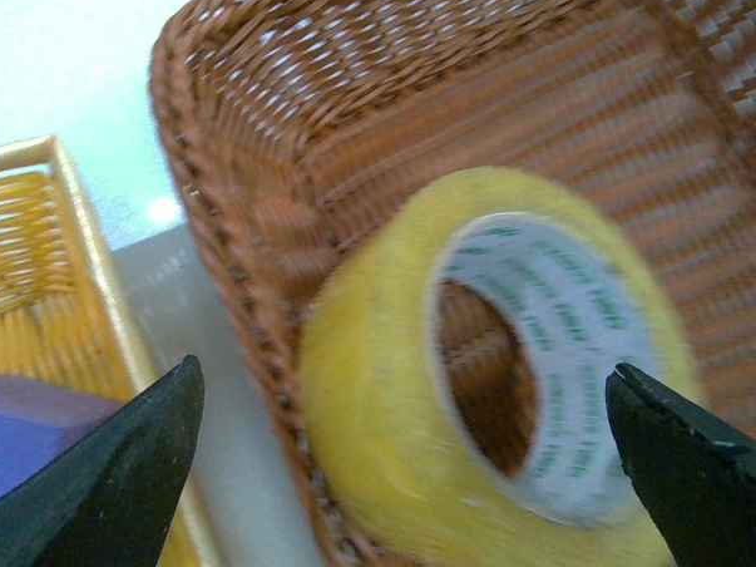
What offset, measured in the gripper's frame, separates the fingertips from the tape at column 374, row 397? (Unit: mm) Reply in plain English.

4 mm left, 20 mm down and 16 mm forward from the fingertips.

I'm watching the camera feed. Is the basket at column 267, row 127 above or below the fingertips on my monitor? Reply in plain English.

In the picture, the basket at column 267, row 127 is above the fingertips.

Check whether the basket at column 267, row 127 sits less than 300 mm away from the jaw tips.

yes

